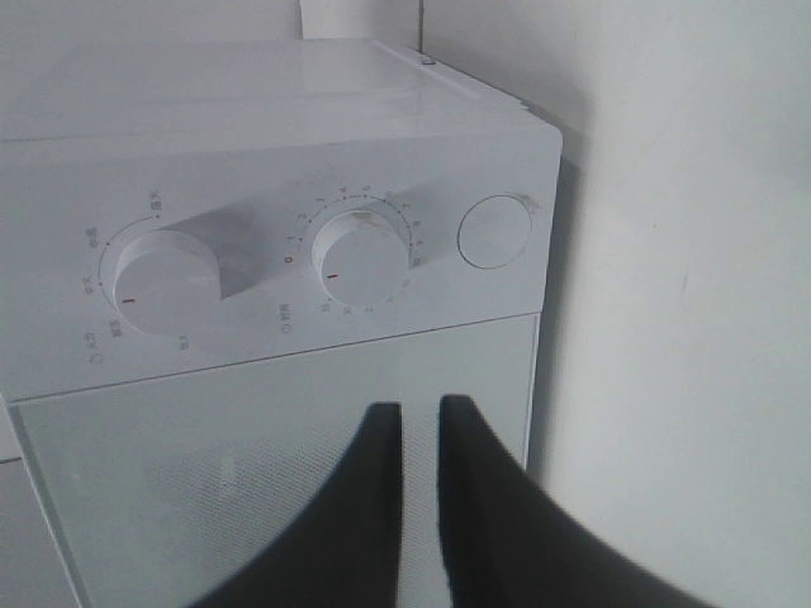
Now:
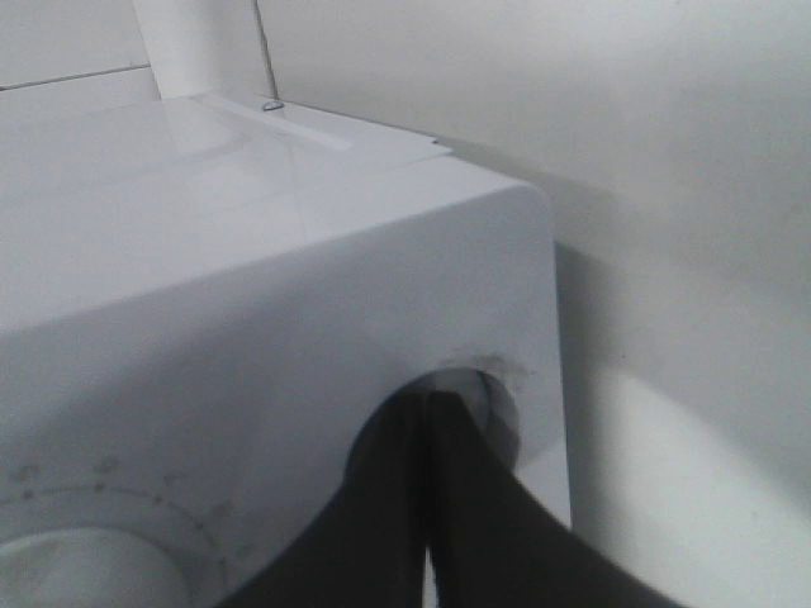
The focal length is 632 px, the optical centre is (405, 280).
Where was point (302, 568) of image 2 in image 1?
on the gripper
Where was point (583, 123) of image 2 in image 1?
[586, 106]
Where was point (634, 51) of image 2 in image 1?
[608, 81]
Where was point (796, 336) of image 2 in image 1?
[637, 199]
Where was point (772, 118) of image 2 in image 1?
[642, 117]
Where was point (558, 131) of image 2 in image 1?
[576, 107]
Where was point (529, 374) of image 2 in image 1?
[539, 208]
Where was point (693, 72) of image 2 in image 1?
[624, 95]
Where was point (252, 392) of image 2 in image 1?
[437, 183]
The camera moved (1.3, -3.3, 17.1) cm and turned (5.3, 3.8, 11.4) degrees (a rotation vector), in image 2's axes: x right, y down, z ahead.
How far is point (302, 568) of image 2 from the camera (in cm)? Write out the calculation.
Match in image 1: it moves with the camera, so can't triangulate
Depth ~ 6.6 cm
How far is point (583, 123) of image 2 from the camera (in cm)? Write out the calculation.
Match in image 1: (586, 106)
Lens distortion: small
Without the rotation = (586, 106) rotated by (-5.3, -3.8, -11.4) degrees = (507, 142)
Shift in x = 507 - 583 = -76 px
Pixels from centre = 507 - 405 = 102 px
Depth = (focal length * move right - pixels from centre * move ahead) / shift = (632 * 1.3 - 102 * 17.1) / (-76) = (821.6 - 1744.2) / (-76) = -922.6 / (-76) = 12.1 cm
